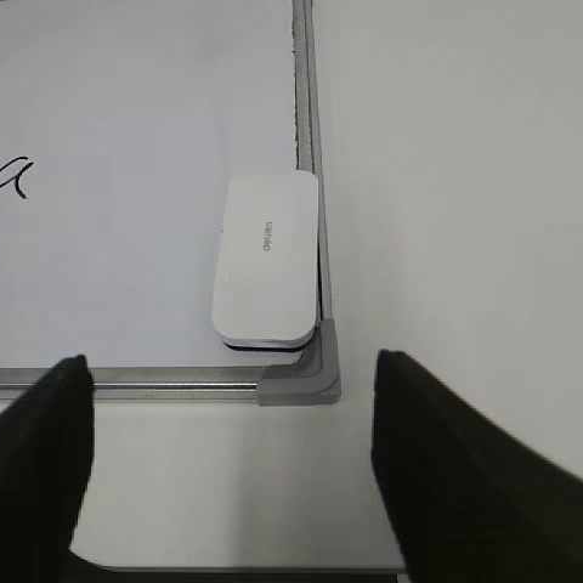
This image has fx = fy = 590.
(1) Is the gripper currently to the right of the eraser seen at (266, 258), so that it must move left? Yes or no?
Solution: No.
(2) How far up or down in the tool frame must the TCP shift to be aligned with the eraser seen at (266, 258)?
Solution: Down 3.1 in.
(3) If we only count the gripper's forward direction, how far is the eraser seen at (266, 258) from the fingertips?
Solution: 9.9 in.
